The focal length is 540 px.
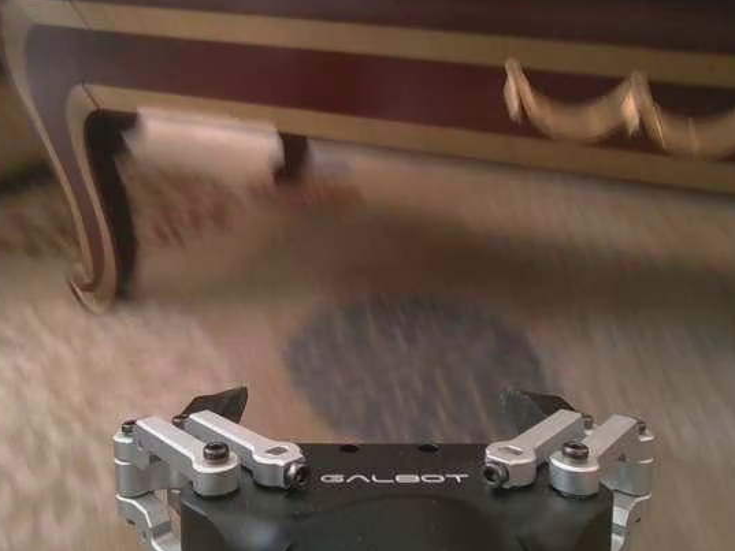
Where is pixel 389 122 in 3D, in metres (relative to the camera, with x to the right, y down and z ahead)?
(0.021, -0.153, 0.534)

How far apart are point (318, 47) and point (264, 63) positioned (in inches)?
2.51

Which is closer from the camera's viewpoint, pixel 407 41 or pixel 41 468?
pixel 407 41

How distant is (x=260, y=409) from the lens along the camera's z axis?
2.170 feet

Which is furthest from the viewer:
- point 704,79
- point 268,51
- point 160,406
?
point 160,406

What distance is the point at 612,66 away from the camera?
1.464 feet

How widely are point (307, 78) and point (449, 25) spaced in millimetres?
150

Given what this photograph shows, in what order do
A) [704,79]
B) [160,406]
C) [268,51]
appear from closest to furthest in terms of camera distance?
[704,79], [268,51], [160,406]

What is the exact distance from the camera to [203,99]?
586 millimetres

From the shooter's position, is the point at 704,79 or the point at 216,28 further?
the point at 216,28

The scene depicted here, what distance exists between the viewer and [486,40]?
464 mm

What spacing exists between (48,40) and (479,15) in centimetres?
49.4

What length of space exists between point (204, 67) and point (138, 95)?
0.332ft

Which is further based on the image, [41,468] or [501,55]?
[41,468]

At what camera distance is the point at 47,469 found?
0.55 meters

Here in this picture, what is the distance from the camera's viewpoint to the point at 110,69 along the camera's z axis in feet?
1.97

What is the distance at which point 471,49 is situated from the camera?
1.547ft

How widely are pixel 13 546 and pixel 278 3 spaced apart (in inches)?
22.10

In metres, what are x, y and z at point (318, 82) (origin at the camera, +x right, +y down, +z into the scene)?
(-0.050, -0.194, 0.535)

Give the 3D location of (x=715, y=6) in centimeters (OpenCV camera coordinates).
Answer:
(26.1, -20.3, 40.8)

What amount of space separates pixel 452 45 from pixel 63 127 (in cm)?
50.0

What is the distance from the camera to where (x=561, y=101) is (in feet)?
1.54

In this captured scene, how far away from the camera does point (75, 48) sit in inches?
23.61
